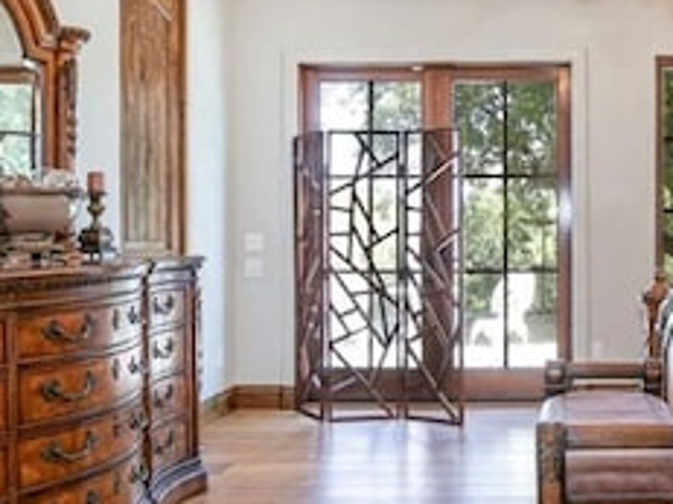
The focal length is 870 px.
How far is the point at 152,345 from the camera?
149 inches

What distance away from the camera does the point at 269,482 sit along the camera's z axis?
4218 mm

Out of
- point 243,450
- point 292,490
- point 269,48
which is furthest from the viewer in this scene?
point 269,48

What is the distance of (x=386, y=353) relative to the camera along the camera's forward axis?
5.46 meters

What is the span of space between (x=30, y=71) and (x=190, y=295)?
3.65 feet

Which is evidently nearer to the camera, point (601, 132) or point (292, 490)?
point (292, 490)

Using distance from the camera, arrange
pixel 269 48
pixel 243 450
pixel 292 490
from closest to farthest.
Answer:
pixel 292 490 < pixel 243 450 < pixel 269 48

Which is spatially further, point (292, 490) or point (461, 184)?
point (461, 184)

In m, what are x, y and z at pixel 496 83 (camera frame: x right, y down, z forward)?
(1.03, -1.08, 5.44)

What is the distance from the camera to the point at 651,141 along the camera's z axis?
5131 mm

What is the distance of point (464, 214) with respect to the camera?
18.0ft

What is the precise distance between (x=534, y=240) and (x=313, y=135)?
1.51m

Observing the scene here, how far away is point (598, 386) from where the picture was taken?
143 inches

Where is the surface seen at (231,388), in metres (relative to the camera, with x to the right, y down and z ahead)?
(-0.60, 0.86, 5.84)

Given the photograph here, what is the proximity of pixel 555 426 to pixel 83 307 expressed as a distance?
1.64 meters

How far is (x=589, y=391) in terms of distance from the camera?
3360 mm

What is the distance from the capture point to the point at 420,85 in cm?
557

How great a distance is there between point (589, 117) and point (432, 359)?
5.98ft

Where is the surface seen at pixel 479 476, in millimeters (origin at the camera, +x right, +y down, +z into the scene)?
(678, 1042, 4023)

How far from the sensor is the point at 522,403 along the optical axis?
5436 millimetres

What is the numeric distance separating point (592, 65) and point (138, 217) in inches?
109

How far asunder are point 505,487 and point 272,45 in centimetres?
326
